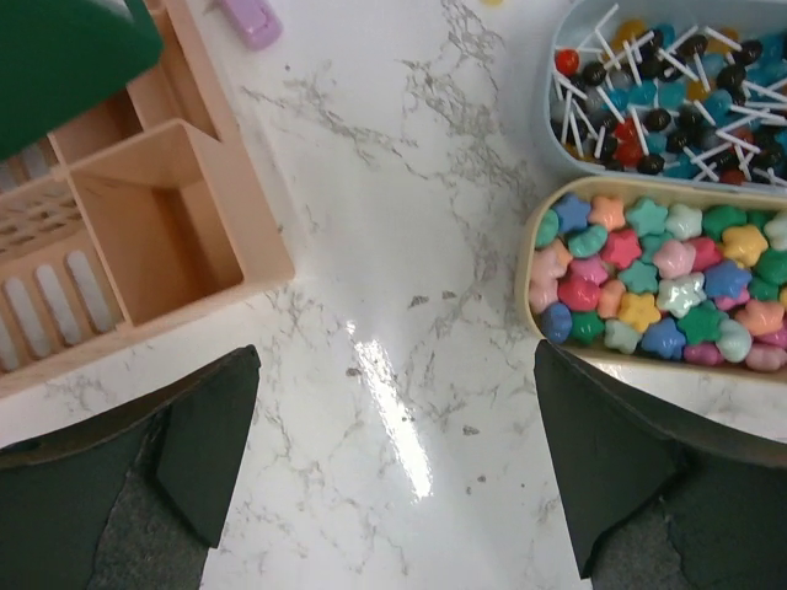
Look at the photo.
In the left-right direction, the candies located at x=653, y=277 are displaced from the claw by 15.1 centimetres right.
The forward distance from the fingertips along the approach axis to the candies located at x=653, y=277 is 10.9 centimetres.
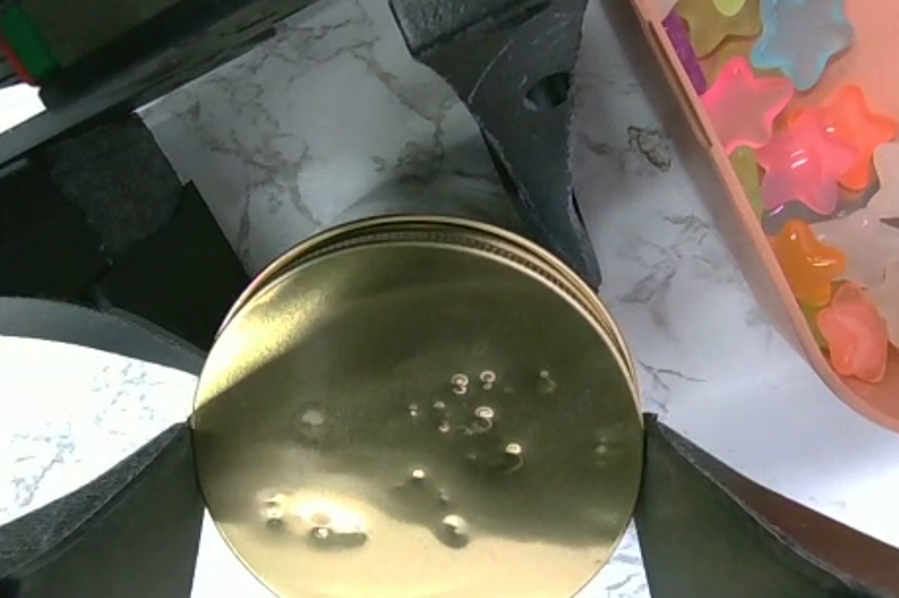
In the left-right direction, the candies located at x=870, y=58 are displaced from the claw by 9.4 centimetres right.
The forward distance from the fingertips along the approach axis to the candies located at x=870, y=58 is 6.6 centimetres.
